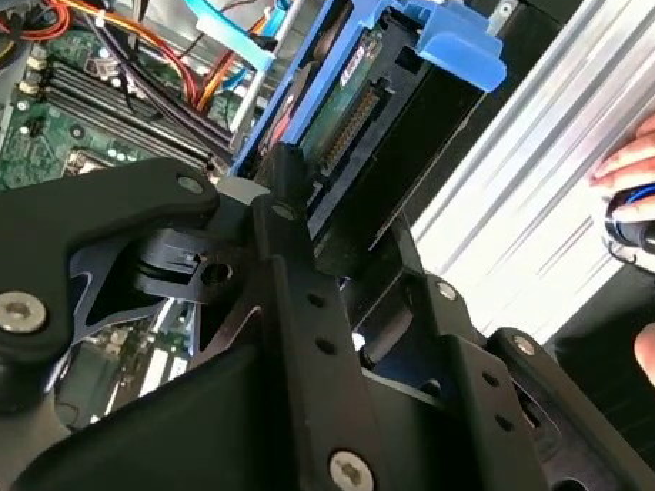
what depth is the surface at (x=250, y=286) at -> 10.0 cm
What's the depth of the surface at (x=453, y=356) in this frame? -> 10.0 cm
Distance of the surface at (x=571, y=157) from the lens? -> 46.4 cm
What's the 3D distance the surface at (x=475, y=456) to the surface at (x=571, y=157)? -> 43.3 cm
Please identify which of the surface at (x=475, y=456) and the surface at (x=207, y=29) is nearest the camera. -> The surface at (x=475, y=456)
